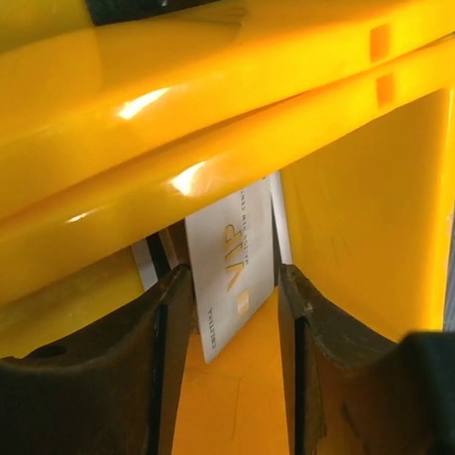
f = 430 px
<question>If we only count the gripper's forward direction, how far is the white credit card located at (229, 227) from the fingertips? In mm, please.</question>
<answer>13</answer>
